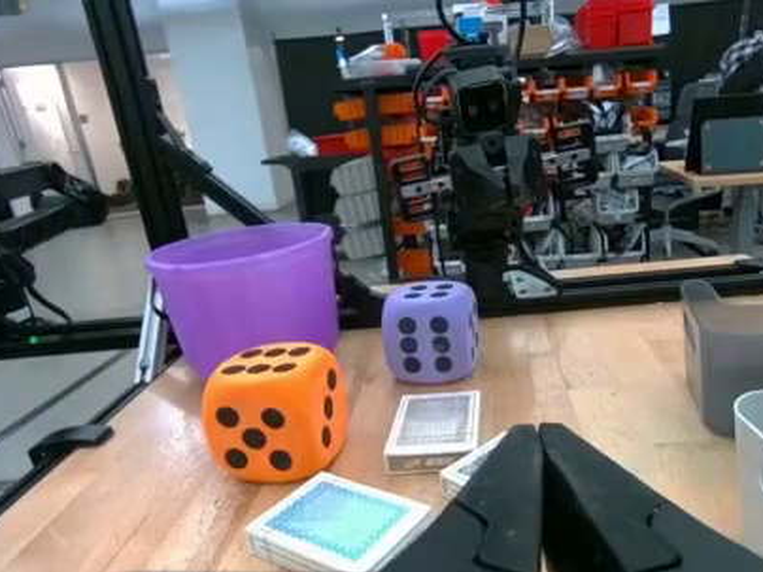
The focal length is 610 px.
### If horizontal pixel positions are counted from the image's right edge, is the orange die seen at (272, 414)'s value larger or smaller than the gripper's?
larger

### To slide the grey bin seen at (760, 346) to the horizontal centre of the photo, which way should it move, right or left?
left

